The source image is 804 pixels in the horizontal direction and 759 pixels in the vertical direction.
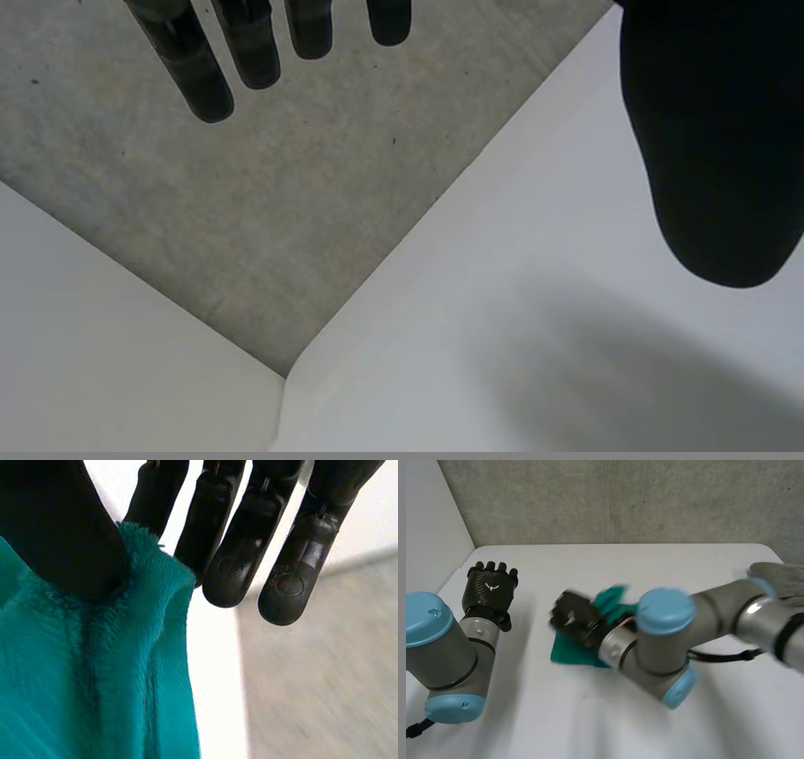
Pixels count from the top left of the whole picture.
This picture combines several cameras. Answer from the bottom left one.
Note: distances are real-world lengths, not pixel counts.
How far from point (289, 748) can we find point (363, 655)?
22.4cm

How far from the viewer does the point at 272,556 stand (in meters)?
0.768

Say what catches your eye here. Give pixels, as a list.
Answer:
- cloth (28, 715)

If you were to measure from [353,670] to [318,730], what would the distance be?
133mm

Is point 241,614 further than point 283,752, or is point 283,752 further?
point 241,614

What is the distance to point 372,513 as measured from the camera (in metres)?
0.693

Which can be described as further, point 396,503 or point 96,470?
point 396,503

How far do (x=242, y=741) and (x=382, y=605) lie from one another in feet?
1.295

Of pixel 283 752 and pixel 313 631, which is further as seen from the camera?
pixel 313 631

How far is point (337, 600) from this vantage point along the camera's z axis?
0.771 meters

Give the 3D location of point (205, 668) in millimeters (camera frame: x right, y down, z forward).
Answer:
(9, 85, 502)

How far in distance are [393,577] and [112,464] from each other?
62.7 centimetres

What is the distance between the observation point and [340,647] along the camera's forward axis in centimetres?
70.0

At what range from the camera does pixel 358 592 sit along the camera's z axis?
76.4 centimetres

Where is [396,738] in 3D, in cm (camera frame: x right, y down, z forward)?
(30.8, 20.3, 55.9)

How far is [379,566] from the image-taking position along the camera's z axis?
78.4 centimetres

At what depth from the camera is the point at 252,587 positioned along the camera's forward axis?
839 mm

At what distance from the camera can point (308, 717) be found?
636 millimetres
